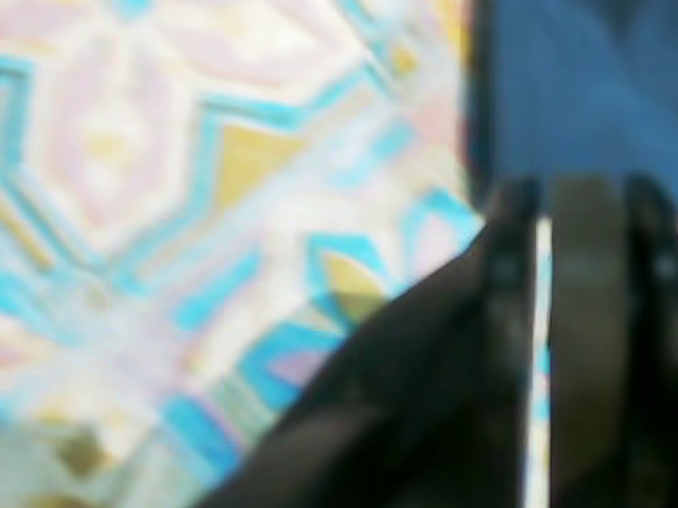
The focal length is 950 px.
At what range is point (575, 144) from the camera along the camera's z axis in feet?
0.65

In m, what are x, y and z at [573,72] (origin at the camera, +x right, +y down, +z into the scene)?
(0.051, -0.039, 0.202)

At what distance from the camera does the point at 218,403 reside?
0.19 m

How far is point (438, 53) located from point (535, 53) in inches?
0.82

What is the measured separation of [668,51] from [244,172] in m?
0.10

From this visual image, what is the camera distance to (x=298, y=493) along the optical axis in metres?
0.07

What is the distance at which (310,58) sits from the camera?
196 millimetres

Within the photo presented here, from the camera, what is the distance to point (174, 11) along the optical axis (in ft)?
0.63

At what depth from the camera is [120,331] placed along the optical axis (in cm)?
18.7

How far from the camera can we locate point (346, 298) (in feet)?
0.63

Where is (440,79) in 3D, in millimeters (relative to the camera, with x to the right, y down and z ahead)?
(22, -36, 198)

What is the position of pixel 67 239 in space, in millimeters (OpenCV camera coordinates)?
(-46, -2, 187)

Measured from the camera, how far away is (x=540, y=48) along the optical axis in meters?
0.20

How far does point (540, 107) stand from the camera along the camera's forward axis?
0.20 m

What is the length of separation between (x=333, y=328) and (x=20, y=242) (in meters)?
0.06
